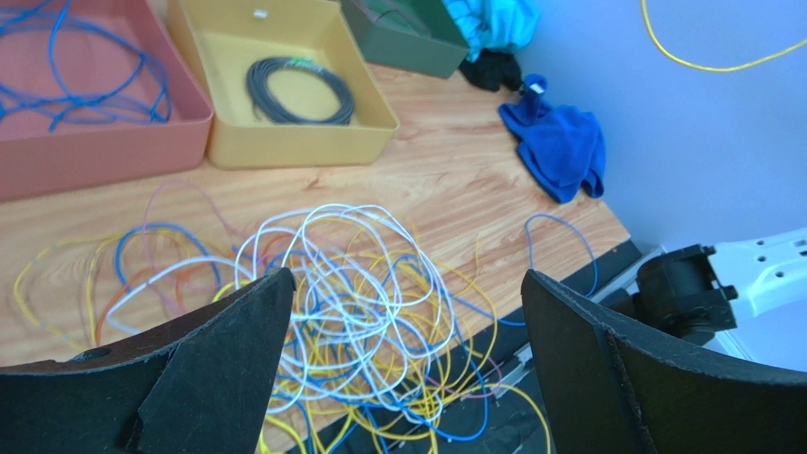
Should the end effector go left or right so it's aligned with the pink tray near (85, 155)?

My answer: left.

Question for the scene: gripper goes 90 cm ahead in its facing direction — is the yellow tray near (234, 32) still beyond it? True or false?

false

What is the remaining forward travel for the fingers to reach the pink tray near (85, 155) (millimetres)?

133 mm from the fingertips.

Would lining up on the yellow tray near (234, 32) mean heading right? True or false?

false

